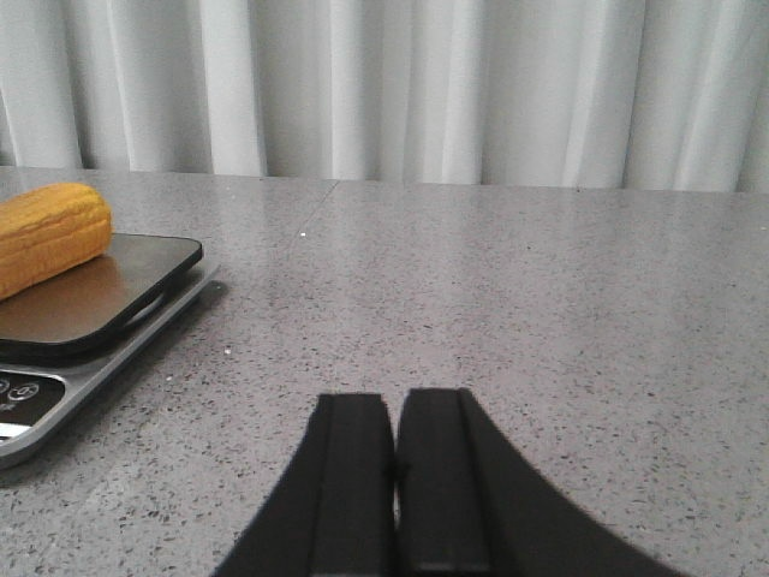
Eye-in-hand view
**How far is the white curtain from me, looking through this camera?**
64.8cm

